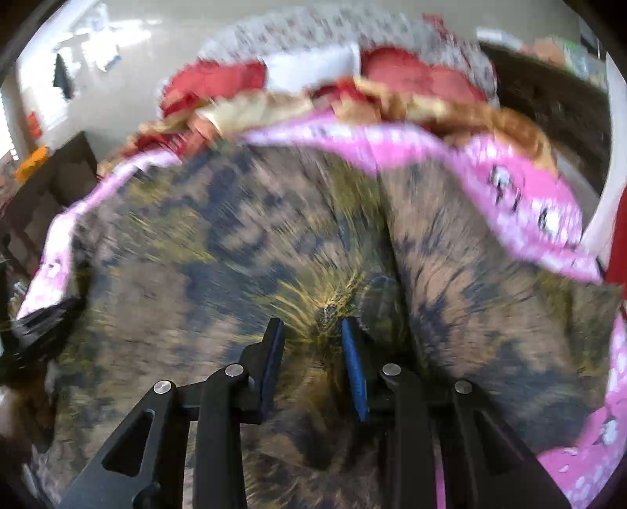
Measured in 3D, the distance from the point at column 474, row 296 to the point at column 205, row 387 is 3.9 inches.
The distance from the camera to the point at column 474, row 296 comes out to 2.8 inches.
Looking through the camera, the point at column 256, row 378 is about 3.0 inches away.
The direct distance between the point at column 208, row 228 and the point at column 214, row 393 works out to 5.5 inches.
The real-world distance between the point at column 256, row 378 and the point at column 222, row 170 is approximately 7.3 inches.
